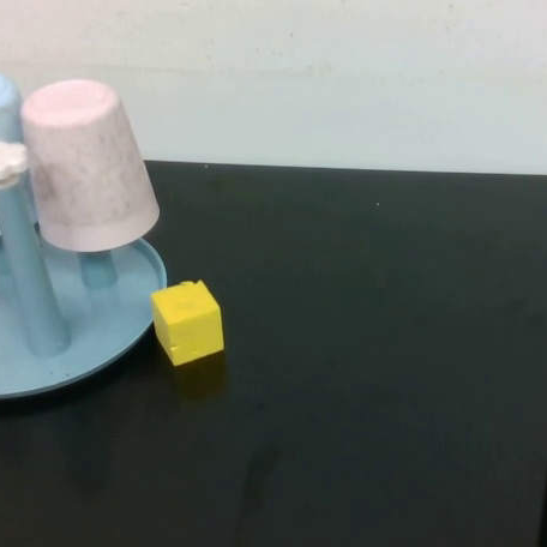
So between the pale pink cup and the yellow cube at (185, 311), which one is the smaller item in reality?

The yellow cube.

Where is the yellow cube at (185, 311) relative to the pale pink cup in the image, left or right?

Right.

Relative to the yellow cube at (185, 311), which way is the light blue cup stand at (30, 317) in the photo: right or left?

Left.

